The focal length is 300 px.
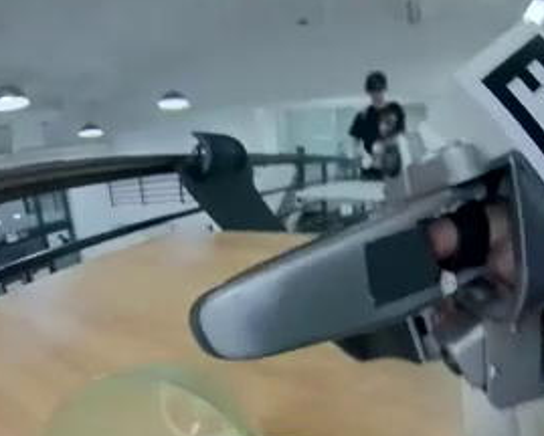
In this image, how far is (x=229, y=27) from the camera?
4.175m

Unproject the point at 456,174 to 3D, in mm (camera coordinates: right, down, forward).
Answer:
(67, -18, 106)

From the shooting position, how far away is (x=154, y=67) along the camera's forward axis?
467.5 cm

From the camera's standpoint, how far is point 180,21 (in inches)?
150.68

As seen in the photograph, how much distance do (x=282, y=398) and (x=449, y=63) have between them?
6.112 metres

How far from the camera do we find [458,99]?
0.337ft

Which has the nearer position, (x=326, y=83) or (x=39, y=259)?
(x=39, y=259)

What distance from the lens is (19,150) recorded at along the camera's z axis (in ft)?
15.511

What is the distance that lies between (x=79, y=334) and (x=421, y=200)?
1.393ft

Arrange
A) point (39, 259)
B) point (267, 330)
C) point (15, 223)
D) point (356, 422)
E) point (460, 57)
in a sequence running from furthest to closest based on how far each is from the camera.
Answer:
point (15, 223) > point (460, 57) > point (39, 259) > point (356, 422) > point (267, 330)

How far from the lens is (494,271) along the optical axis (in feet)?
0.326

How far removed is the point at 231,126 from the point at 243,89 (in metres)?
0.700

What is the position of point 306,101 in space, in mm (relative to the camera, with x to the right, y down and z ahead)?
(664, -2264, 5993)

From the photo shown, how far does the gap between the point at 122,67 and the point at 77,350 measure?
5276 millimetres

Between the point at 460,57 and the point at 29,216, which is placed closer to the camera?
the point at 460,57

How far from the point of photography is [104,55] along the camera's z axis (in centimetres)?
401.3

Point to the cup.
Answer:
(130, 420)

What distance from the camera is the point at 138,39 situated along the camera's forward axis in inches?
154.81
